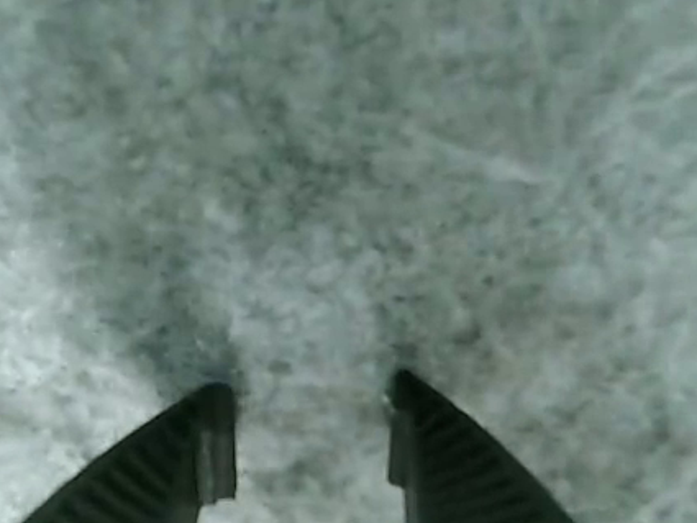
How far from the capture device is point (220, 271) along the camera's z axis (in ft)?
0.320

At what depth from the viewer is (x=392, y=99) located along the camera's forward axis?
0.288 feet

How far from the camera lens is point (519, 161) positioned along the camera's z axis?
0.312 feet

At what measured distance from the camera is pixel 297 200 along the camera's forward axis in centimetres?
9.3

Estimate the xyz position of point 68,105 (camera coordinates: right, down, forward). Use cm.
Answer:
(-3.2, -1.8, 8.2)

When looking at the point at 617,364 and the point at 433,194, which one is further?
the point at 617,364

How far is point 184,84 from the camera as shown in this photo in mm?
83

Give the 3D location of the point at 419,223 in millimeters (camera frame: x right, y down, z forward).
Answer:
(9, -5, 98)

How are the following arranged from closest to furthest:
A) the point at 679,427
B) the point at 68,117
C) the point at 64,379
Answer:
the point at 68,117
the point at 64,379
the point at 679,427

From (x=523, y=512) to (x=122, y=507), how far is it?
50 mm

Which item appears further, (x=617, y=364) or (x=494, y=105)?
(x=617, y=364)

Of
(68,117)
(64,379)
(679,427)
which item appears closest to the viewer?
(68,117)

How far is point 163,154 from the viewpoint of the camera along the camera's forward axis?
87 mm

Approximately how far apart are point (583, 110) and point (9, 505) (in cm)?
10.5

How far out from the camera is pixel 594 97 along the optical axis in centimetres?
9.2

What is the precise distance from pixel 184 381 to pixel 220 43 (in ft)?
0.166

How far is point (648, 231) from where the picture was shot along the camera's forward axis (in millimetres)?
105

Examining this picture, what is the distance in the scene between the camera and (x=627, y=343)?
0.116m

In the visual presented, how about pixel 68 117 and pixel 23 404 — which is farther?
pixel 23 404

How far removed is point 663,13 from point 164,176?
0.195 feet

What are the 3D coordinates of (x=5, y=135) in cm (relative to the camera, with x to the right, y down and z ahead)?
(-3.9, -1.5, 8.3)

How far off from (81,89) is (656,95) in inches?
2.64

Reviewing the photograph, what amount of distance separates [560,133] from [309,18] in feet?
0.112
